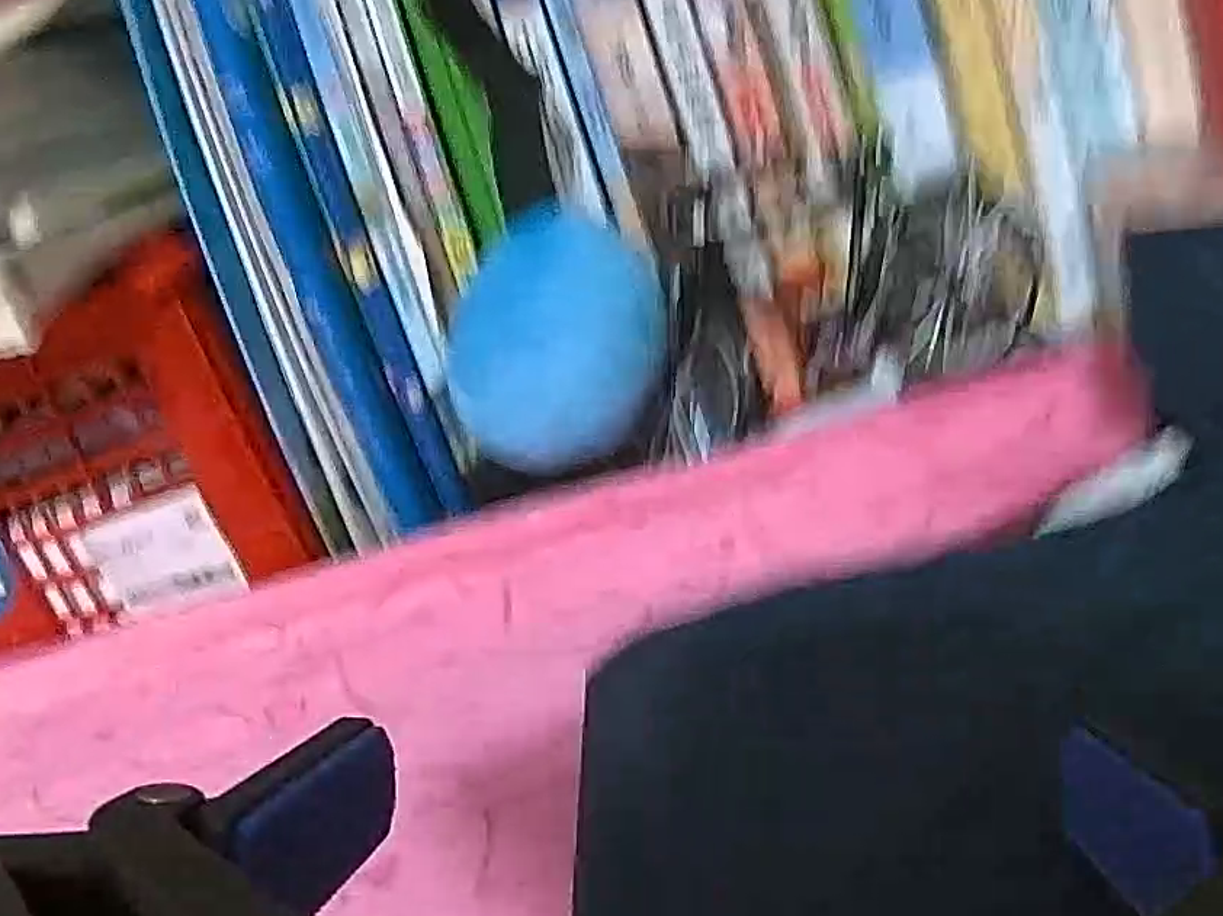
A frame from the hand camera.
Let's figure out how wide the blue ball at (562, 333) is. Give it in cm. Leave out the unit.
6.3

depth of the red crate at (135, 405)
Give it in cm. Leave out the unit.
32.0

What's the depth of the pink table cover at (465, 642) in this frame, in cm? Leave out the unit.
29.6

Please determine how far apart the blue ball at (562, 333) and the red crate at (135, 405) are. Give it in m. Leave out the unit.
0.150

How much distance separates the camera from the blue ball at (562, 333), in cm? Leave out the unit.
30.5

